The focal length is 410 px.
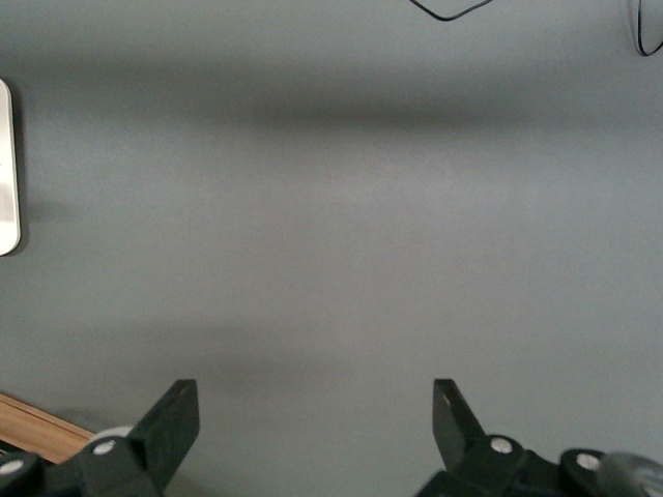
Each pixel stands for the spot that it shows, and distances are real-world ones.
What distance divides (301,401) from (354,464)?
13.5cm

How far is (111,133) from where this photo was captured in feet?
1.856

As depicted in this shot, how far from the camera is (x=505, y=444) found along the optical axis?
0.335ft

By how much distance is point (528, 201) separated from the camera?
23.35 inches

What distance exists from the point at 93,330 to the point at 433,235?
512 mm

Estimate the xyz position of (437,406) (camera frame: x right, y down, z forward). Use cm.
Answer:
(3.2, 5.2, 13.2)

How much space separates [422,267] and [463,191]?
12.5cm

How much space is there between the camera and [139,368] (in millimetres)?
611

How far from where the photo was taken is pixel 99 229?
0.582 metres

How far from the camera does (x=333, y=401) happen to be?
2.054ft

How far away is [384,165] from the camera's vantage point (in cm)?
58.2

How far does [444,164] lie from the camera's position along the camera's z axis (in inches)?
22.95

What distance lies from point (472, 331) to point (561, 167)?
27.0cm

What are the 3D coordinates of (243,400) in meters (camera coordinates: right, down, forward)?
(-0.141, 0.234, 0.621)

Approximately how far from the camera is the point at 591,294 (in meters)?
0.617

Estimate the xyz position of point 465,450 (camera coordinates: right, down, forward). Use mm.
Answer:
(32, 52, 105)

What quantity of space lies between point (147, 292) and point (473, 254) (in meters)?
0.476
